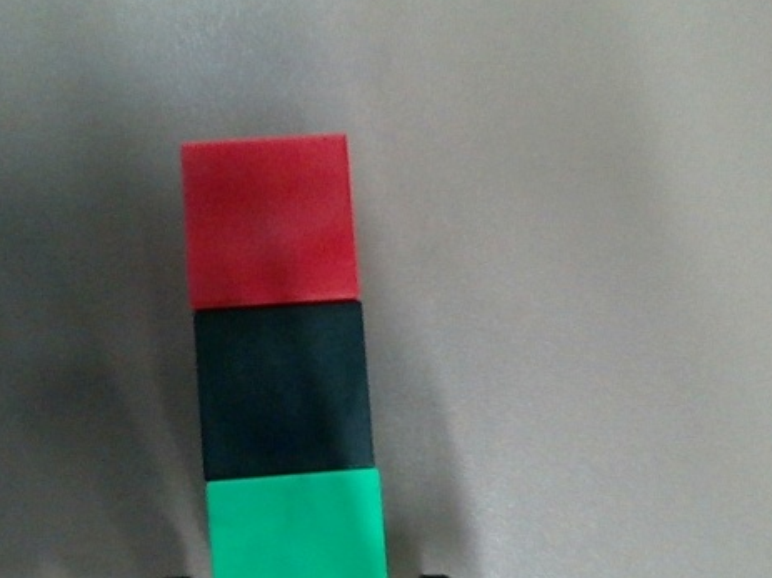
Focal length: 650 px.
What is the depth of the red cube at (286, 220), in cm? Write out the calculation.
True size: about 3.2 cm
Edge pixels: (186, 227), (352, 216)
Apparent size = sqrt((352 - 186)^2 + (227 - 216)^2) = 166 px
Depth = focal length * true size / apparent size = 650 * 3.2 / 166 = 12.5 cm
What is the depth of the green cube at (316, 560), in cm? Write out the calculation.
True size: about 3.3 cm
Edge pixels: (212, 568), (385, 555)
Apparent size = sqrt((385 - 212)^2 + (568 - 555)^2) = 173 px
Depth = focal length * true size / apparent size = 650 * 3.3 / 173 = 12.4 cm
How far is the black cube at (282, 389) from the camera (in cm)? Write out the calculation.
True size: about 3.3 cm
Edge pixels: (276, 305), (289, 474)
Apparent size = sqrt((289 - 276)^2 + (474 - 305)^2) = 169 px
Depth = focal length * true size / apparent size = 650 * 3.3 / 169 = 12.7 cm
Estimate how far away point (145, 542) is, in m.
0.159
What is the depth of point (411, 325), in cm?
16.8
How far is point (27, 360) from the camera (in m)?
0.159
